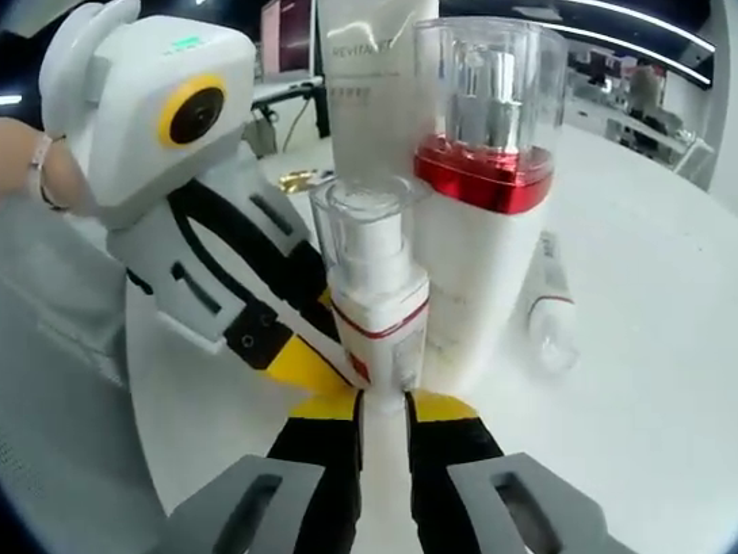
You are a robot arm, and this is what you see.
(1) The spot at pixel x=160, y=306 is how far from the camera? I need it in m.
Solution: 0.092 m.
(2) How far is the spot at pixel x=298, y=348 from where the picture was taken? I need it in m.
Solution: 0.116 m.
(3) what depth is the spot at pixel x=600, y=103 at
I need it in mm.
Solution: 2263 mm.
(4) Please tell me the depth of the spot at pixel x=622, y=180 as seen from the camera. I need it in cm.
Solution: 36.1 cm.
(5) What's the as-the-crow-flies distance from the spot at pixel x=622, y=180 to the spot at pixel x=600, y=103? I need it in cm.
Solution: 371.9 cm.
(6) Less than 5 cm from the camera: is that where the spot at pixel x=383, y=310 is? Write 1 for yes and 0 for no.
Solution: 0
